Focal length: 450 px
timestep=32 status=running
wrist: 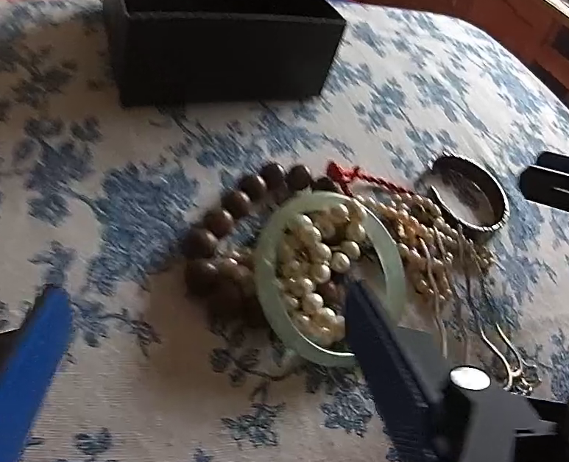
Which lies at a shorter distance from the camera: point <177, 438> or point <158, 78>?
point <177, 438>
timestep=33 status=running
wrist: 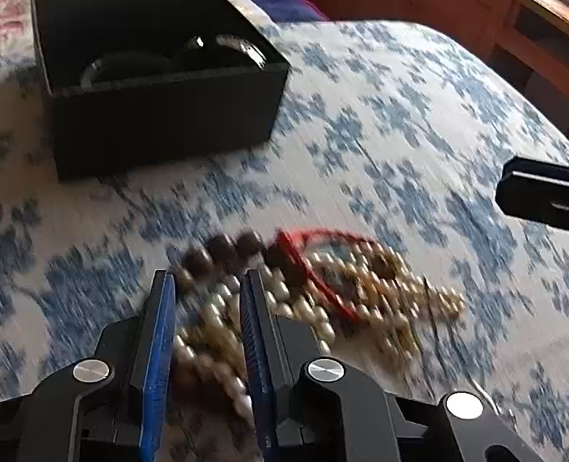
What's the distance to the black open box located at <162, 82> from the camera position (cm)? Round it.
20 centimetres
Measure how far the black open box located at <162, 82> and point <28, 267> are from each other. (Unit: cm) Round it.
11 centimetres
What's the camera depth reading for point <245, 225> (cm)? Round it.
23 centimetres
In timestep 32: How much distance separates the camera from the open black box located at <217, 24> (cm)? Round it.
21 centimetres
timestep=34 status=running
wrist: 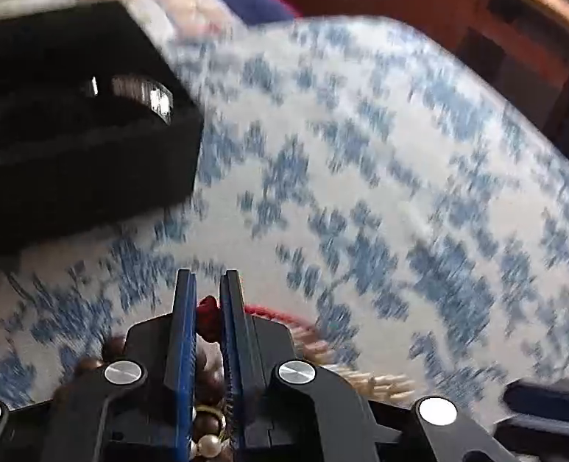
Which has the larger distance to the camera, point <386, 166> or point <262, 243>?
point <386, 166>
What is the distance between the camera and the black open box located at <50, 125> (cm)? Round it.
23 centimetres
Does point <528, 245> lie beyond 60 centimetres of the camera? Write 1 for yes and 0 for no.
0
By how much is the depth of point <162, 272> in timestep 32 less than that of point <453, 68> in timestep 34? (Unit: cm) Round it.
23 centimetres
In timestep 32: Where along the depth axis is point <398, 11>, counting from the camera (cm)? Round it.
43 centimetres
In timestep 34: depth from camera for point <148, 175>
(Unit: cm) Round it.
19 centimetres
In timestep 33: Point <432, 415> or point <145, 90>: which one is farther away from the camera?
point <145, 90>
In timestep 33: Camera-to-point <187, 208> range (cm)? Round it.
23 centimetres
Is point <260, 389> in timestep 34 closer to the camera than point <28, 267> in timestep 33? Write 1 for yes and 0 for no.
1
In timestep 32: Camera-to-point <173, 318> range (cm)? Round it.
17 centimetres
